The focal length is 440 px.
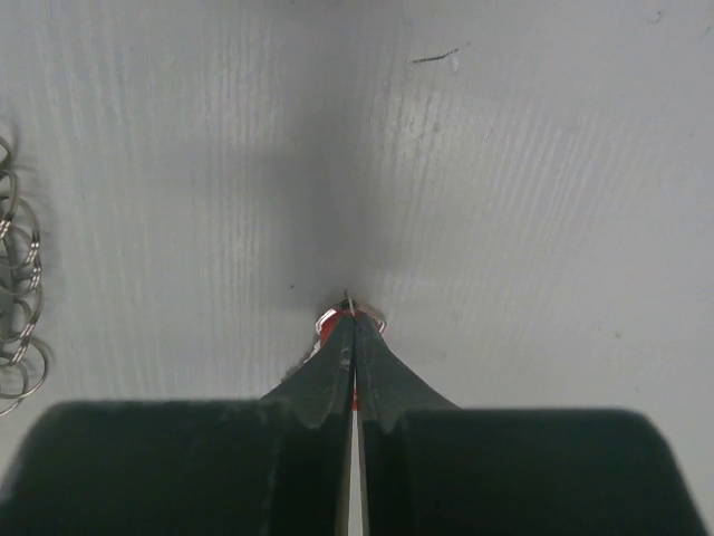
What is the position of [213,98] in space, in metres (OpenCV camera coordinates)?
(-0.043, -0.052, 0.129)

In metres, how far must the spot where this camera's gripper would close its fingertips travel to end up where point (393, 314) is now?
0.02

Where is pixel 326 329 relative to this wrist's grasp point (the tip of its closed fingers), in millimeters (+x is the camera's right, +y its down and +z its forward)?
(-11, 4, 16)

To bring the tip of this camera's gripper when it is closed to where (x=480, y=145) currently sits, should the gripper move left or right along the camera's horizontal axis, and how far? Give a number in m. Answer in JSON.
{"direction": "right", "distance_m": 0.041}

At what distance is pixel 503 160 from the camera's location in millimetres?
145

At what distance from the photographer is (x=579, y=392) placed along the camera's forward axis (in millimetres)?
193

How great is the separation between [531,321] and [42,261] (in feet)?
0.59

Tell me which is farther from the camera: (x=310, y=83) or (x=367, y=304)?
(x=367, y=304)

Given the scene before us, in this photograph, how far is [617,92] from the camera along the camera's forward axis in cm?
13.8

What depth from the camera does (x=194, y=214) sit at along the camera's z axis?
143 mm

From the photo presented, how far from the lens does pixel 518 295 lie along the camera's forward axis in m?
0.17

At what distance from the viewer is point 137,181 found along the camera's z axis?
13.7 cm

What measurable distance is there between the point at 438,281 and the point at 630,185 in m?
0.07

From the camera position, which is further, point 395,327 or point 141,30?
point 395,327

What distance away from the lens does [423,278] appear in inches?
6.34

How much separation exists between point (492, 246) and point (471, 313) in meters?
0.03

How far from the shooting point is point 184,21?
0.12 meters

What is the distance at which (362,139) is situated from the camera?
0.14 m

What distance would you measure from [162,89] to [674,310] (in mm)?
207

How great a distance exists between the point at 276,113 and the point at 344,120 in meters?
0.02

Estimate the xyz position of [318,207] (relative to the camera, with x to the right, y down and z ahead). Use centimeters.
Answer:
(-1.3, -2.2, 14.6)

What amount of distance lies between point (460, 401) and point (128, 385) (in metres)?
0.14

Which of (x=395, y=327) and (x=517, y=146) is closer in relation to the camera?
(x=517, y=146)

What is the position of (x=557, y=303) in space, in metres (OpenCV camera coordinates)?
(0.079, 0.012, 0.171)

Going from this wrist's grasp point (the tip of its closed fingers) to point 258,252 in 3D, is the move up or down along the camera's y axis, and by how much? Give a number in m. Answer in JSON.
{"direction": "up", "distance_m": 0.025}
